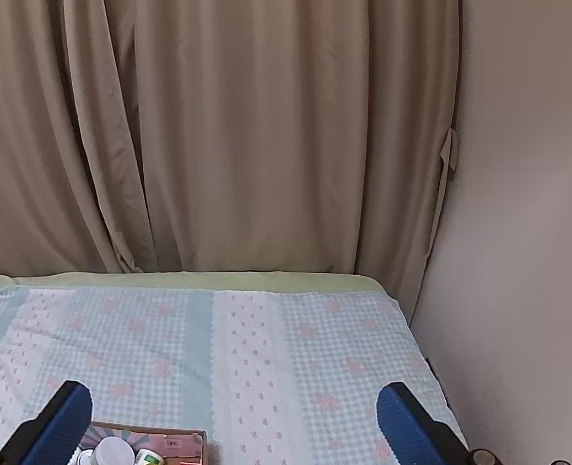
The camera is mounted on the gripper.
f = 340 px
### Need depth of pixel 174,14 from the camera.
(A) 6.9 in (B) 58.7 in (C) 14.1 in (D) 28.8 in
(D)

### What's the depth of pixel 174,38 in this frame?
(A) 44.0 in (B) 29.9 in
(B)

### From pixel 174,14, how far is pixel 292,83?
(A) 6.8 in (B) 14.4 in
(B)

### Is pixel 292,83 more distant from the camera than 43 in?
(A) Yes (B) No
(B)

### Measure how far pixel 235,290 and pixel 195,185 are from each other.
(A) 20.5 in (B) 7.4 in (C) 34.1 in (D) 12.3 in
(D)

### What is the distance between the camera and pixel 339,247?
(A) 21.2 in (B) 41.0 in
(B)

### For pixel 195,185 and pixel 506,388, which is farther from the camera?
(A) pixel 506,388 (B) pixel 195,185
(B)

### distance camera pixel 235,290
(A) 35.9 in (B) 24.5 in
(A)

